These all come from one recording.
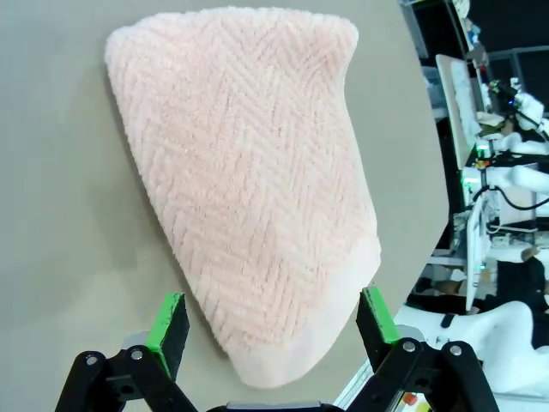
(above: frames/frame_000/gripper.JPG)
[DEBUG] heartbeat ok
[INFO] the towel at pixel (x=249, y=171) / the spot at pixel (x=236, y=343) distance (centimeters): 10.8
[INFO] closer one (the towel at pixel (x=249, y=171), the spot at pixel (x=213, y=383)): towel at pixel (x=249, y=171)
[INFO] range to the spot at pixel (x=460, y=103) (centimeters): 151.9
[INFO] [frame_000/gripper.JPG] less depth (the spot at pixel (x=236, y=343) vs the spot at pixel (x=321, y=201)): spot at pixel (x=236, y=343)
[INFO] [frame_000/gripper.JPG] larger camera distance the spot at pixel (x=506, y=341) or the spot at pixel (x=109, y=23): spot at pixel (x=506, y=341)
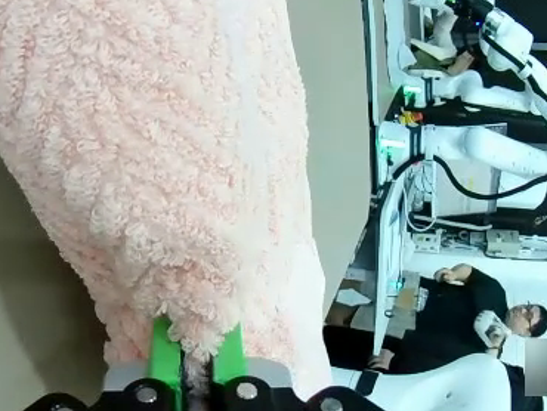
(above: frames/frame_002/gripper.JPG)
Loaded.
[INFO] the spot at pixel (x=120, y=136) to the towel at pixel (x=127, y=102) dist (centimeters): 0.8
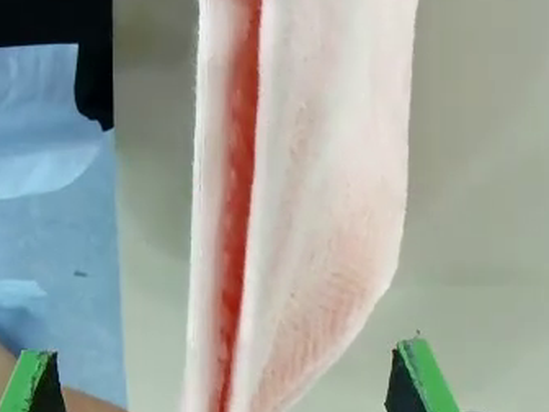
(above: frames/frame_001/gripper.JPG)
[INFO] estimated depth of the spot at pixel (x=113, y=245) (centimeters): 168.9
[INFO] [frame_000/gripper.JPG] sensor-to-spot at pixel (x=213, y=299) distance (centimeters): 17.9
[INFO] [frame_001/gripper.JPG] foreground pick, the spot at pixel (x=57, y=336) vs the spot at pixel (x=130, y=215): spot at pixel (x=130, y=215)
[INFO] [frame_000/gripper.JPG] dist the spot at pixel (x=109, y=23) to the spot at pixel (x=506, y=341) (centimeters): 82.2
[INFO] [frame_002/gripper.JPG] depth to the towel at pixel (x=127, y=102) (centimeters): 11.3
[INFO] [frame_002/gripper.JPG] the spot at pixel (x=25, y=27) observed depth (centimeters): 10.0
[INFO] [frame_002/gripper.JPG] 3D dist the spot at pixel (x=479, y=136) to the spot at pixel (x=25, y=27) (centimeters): 174.9
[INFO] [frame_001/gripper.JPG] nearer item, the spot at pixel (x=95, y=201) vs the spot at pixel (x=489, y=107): spot at pixel (x=489, y=107)
